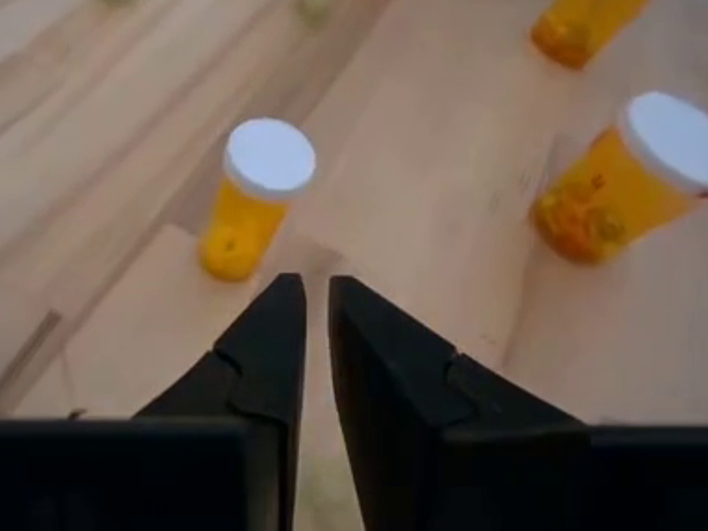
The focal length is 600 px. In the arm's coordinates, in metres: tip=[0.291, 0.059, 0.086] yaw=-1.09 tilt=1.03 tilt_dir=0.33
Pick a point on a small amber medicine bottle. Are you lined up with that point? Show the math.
Small amber medicine bottle: at (253, 199)
Going straight down, the gripper lands at: (222, 453)
Error right in the picture ≈ -0.005 m (measured in the arm's xy plane; from this camera angle, the point appears right of the landing spot)
Error up in the picture ≈ 0.055 m
Picture right, in the arm's axes = (cos(yaw), sin(yaw)) = (cos(-1.09), sin(-1.09)) = (0.462, -0.887)
Picture up, in the arm's axes = (-sin(yaw), cos(yaw)) = (0.887, 0.462)
Move = error right × picture right + error up × picture up = -0.005 × (0.462, -0.887) + 0.055 × (0.887, 0.462) = (0.046, 0.030) m
Target = tip + move = (0.291, 0.059) + (0.046, 0.030) = (0.337, 0.089) m
Length of the move = √(0.046² + 0.030²) = 0.055 m
Lined up (within 0.02 m)? 0.055 ≥ 0.02, so no
